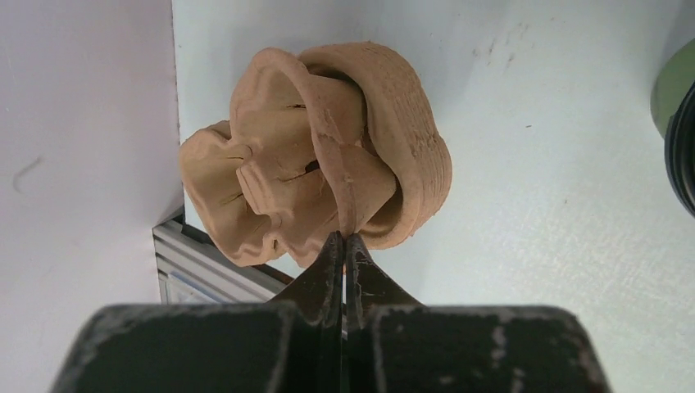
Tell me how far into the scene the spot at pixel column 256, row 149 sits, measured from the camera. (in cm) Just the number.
16.8

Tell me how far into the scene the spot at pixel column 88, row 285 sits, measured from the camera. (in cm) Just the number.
41.6

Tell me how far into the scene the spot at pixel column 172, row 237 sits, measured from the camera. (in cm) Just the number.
46.1

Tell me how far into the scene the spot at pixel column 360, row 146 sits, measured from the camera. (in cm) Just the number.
15.4

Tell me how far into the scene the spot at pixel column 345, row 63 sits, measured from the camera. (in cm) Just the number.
15.2

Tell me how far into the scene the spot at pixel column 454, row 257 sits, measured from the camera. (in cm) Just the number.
28.4

